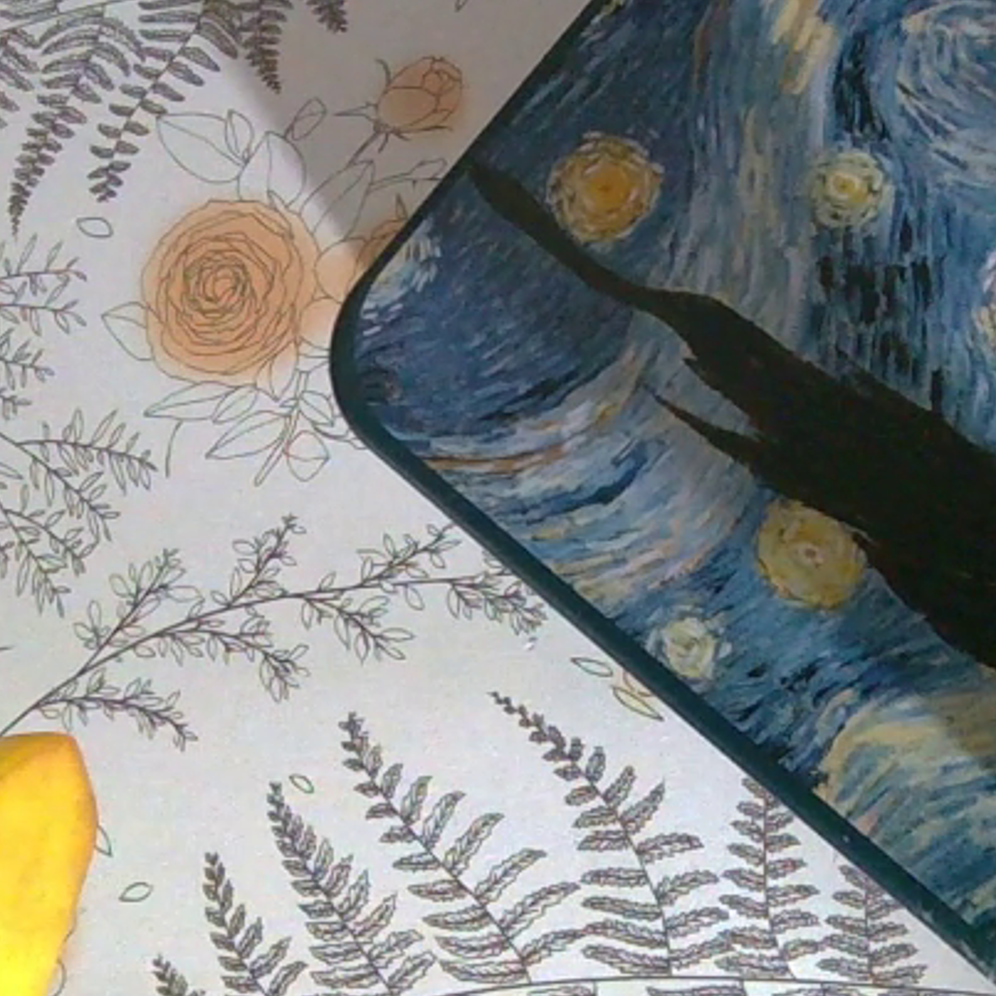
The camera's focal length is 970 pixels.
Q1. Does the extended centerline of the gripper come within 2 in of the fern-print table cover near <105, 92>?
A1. no

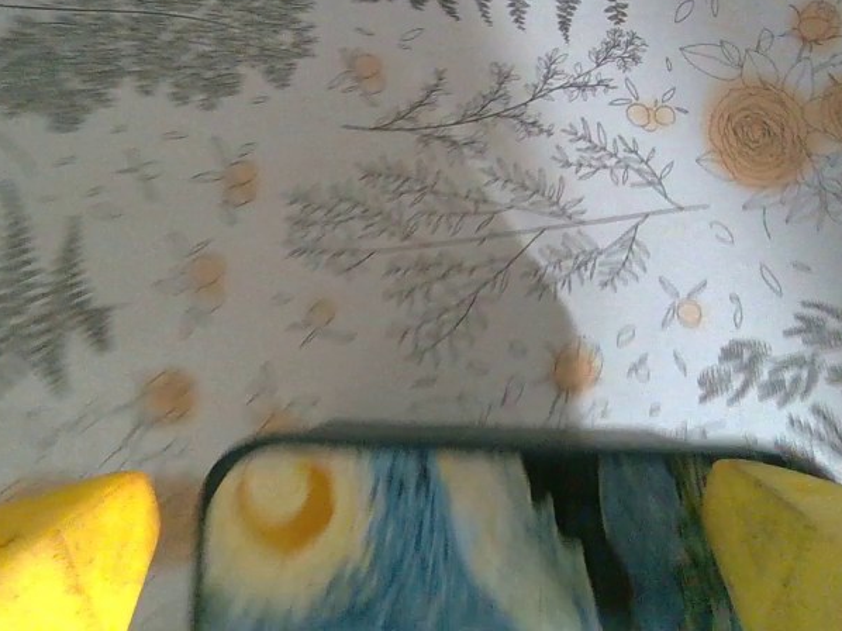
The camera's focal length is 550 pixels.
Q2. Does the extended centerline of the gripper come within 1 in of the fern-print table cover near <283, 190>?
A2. no

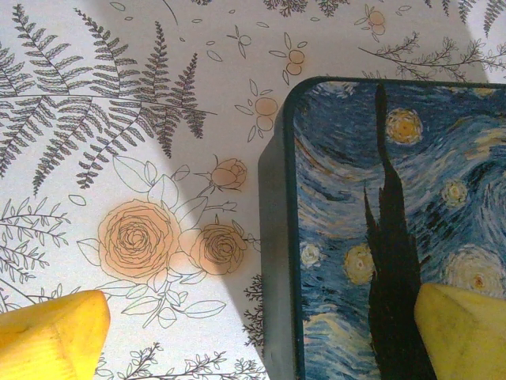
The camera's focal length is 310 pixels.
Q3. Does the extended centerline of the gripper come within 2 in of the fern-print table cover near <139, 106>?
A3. no

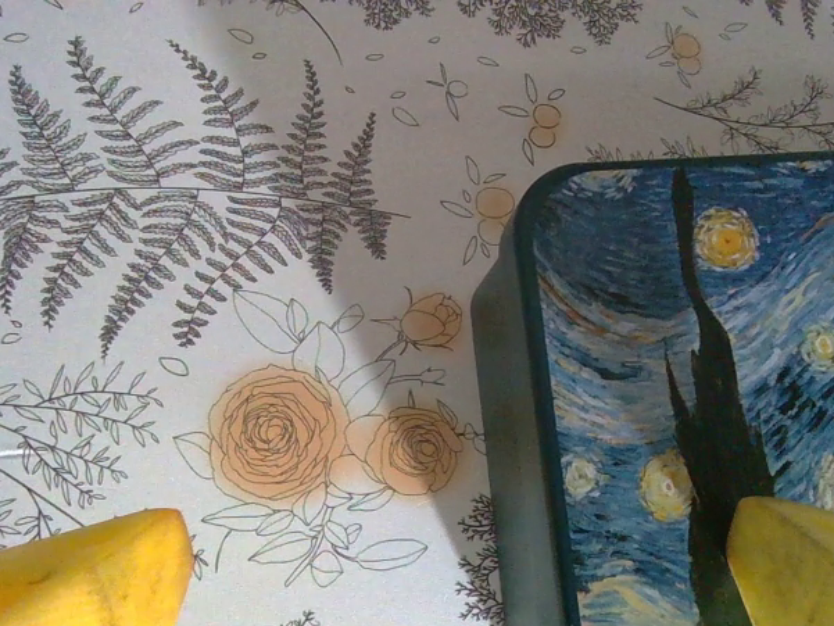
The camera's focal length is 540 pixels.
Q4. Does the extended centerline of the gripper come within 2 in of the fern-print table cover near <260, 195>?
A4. no

